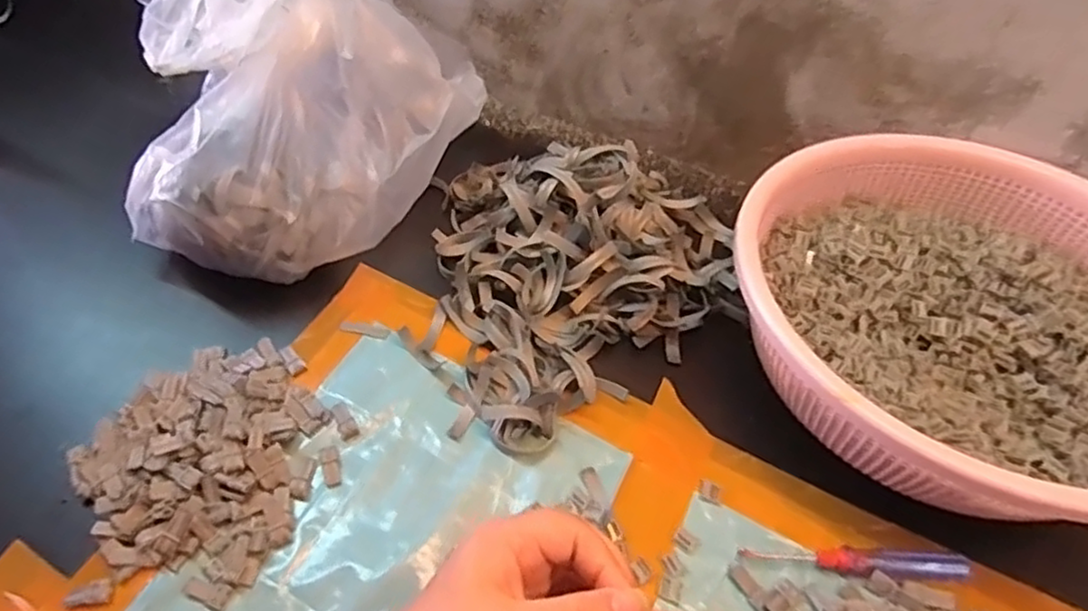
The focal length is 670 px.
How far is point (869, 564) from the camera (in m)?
0.370
